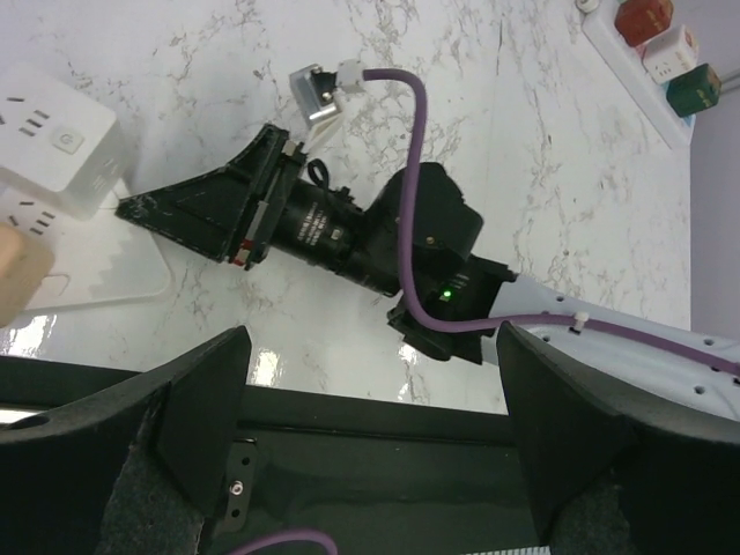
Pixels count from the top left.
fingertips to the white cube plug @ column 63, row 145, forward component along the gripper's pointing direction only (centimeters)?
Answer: 14.6 cm.
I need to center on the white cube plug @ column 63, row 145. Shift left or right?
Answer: Left.
